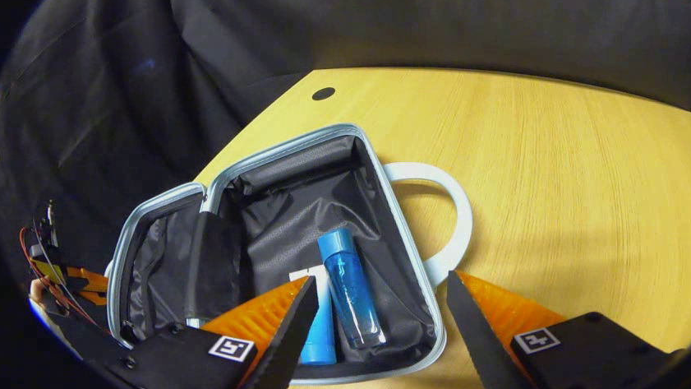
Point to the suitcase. (x=280, y=251)
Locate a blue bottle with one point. (x=351, y=288)
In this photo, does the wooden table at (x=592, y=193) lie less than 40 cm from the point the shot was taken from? yes
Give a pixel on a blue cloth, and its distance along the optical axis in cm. I can't answer that: there isn't a blue cloth in the photo.
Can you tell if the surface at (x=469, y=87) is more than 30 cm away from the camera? yes
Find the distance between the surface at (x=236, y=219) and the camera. The surface at (x=236, y=219) is at a depth of 33.5 cm.
